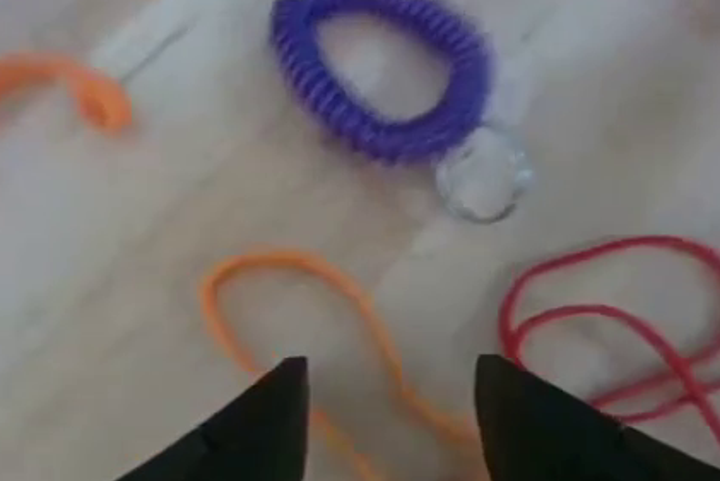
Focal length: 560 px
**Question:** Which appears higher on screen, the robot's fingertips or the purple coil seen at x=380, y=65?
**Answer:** the purple coil seen at x=380, y=65

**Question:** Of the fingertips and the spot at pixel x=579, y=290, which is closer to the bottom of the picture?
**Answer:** the fingertips

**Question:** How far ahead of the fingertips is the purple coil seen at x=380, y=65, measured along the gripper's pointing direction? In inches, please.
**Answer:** 2.2 in

